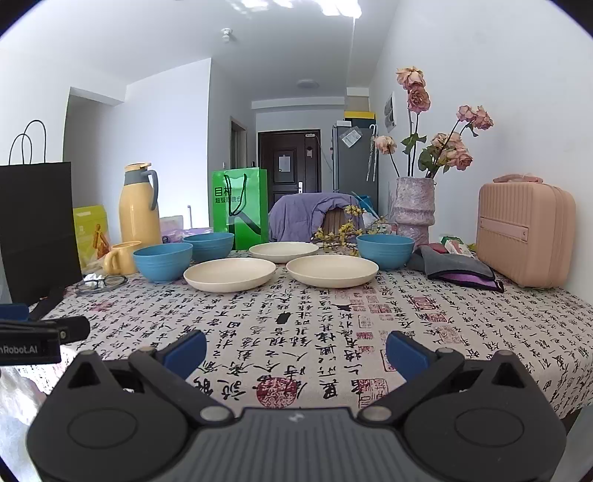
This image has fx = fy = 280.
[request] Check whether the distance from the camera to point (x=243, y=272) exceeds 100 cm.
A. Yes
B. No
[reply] B. No
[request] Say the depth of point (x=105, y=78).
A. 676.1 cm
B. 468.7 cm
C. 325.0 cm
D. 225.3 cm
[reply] D. 225.3 cm
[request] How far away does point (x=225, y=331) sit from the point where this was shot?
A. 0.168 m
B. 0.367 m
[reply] B. 0.367 m
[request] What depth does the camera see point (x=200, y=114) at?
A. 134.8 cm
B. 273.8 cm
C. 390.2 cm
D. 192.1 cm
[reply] B. 273.8 cm
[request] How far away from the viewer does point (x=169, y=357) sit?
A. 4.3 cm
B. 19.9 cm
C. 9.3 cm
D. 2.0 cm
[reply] C. 9.3 cm
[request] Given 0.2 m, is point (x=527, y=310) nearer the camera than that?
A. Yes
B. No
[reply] B. No
